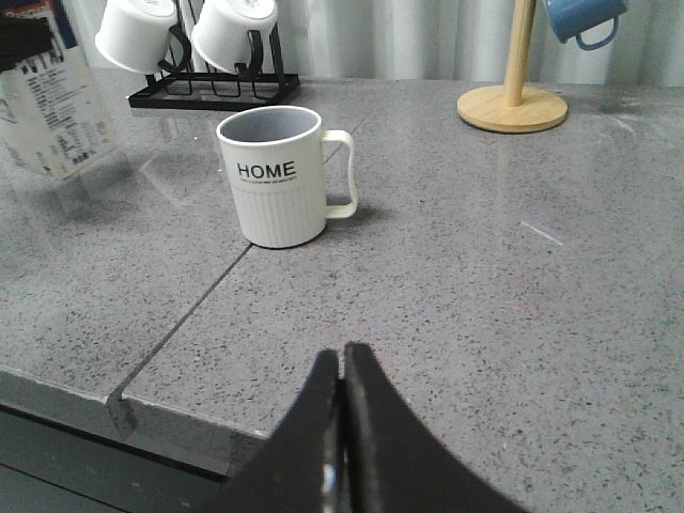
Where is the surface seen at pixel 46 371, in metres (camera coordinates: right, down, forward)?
(-0.191, 0.080, 0.337)

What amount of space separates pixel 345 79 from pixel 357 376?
0.781 m

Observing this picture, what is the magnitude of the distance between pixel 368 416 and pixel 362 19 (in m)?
0.778

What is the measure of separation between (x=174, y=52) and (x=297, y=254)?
1.539 ft

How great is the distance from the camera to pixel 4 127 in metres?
0.477

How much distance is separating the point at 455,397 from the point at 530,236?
17.8 cm

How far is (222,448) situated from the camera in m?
0.301

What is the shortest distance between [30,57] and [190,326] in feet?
0.906

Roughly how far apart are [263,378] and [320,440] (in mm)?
248

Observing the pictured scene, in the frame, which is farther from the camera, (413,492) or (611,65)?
(611,65)

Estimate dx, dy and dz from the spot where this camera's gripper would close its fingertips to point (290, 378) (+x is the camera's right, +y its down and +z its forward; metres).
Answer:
(-0.035, 0.048, 0.197)

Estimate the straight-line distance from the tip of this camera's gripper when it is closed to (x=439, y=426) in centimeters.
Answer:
18.0

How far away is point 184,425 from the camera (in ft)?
1.001

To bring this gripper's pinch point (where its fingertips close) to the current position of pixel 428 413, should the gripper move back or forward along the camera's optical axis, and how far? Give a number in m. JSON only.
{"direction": "forward", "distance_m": 0.169}

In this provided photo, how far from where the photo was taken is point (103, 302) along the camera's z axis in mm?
392

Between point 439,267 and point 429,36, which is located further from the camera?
point 429,36

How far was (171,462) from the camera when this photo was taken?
0.328 metres

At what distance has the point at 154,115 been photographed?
760 millimetres

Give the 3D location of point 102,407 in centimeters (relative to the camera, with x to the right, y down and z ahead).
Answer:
(-14.7, 9.7, 31.7)

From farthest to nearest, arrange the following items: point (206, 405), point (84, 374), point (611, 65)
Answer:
point (611, 65), point (84, 374), point (206, 405)

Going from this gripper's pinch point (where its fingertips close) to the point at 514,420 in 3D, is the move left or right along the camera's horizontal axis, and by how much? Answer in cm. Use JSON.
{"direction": "right", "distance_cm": 8.8}

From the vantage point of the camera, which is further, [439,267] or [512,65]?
[512,65]

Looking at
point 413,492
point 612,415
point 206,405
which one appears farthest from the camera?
point 206,405

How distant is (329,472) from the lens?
0.070 m

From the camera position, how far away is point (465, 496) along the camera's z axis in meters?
0.062

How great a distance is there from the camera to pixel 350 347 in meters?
0.113

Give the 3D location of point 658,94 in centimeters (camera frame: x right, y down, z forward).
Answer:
(38.6, -18.7, 65.4)
